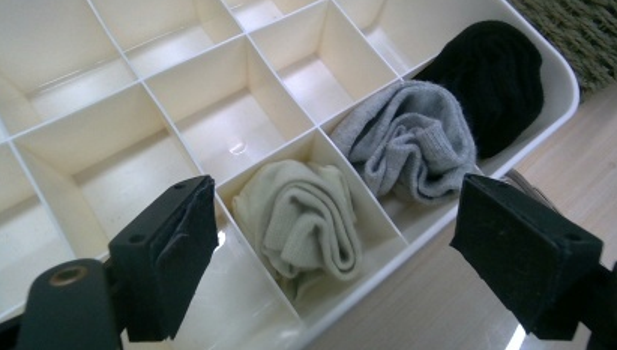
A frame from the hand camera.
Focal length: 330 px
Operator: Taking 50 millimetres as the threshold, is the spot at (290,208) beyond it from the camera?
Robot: Yes
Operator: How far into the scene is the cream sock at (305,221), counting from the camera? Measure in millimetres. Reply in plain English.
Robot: The cream sock at (305,221) is at a depth of 117 millimetres.
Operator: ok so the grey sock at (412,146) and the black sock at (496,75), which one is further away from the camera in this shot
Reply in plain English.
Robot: Between the black sock at (496,75) and the grey sock at (412,146), the one that lies farther from the camera is the black sock.
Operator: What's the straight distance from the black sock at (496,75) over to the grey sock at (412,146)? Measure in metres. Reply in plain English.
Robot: A string stretched from the black sock at (496,75) to the grey sock at (412,146) would measure 0.066 metres.
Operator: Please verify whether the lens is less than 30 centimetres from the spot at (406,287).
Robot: Yes
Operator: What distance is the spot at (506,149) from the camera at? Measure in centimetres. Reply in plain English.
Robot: The spot at (506,149) lies at roughly 16.3 centimetres from the camera.
